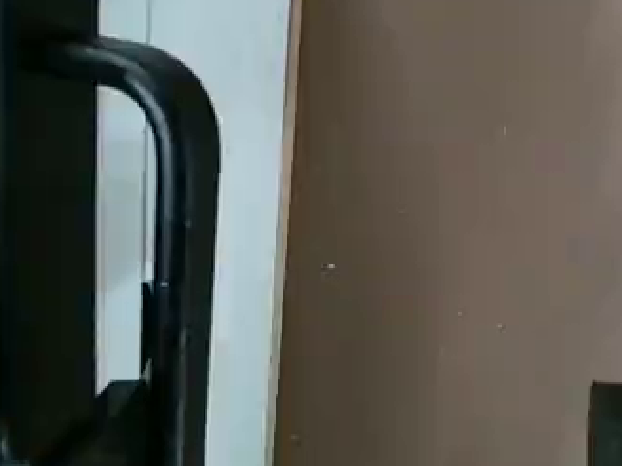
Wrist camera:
To get my fingers lined up with the shut drawer near (x=35, y=67), which way and how far do I move sideways?
=> 5.8 centimetres to the left
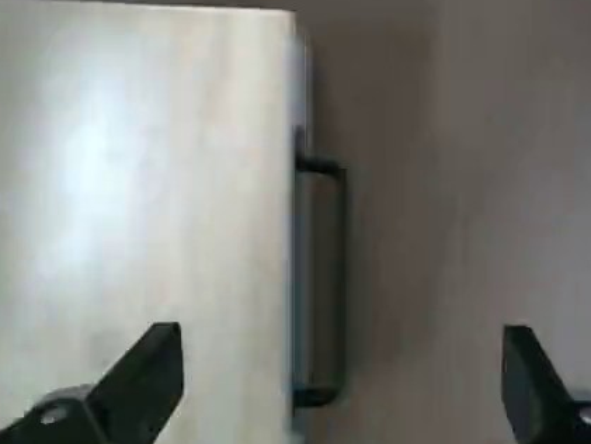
To get my fingers lined up with the dark bar handle near (x=343, y=281), which way and how far do I move sideways?
=> 2.7 centimetres to the left
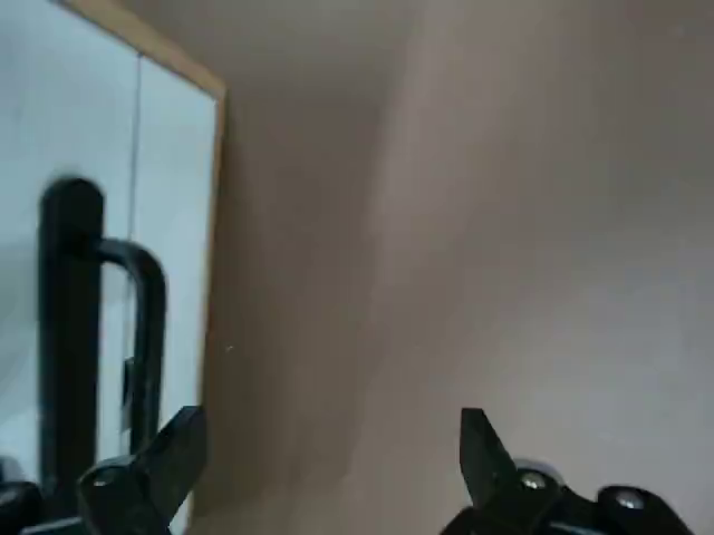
To get my fingers lined up with the dark handle near (x=76, y=336), which way and how far do I move sideways?
=> 10.0 centimetres to the left
